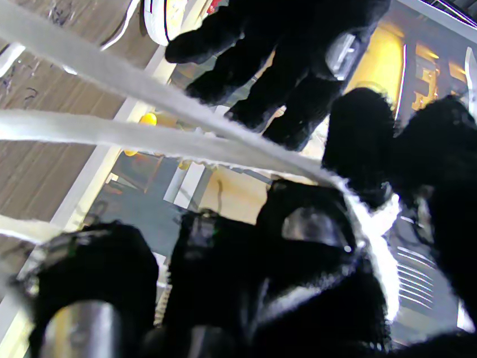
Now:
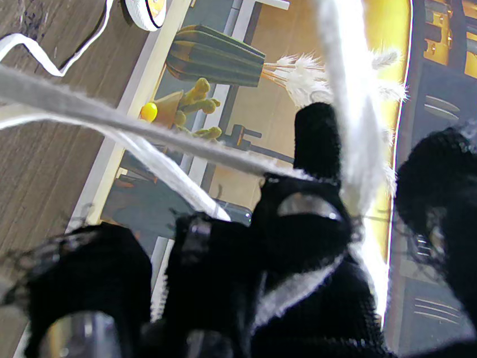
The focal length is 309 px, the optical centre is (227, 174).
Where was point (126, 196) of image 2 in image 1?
[113, 202]
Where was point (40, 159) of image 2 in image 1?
[37, 153]
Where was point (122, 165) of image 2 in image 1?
[113, 171]
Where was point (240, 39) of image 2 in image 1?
hidden
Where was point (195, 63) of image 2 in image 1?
hidden
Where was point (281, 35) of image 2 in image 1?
hidden
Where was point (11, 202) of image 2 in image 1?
[0, 192]
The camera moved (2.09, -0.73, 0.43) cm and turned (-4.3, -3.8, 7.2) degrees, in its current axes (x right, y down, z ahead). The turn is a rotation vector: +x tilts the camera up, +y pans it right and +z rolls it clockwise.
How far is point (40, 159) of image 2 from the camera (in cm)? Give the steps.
Same point in image 1: (37, 153)
Lens distortion: small
Without the rotation = (37, 153) rotated by (4.3, 3.8, -7.2) degrees = (61, 153)
Shift in x = 61 − 40 = 21 px
Pixels from centre = 61 − 227 = -166 px
Depth = (focal length × move right − pixels from centre × move ahead) ÷ shift = (309 × 2.09 − (-166) × 0.43) ÷ 21 = (645.81 − (-71.38)) ÷ 21 = 717.19 ÷ 21 = 34.2 cm
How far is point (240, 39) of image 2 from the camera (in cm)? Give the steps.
Same point in image 1: hidden, so can't triangulate
Estimated depth ≈ 58.2 cm
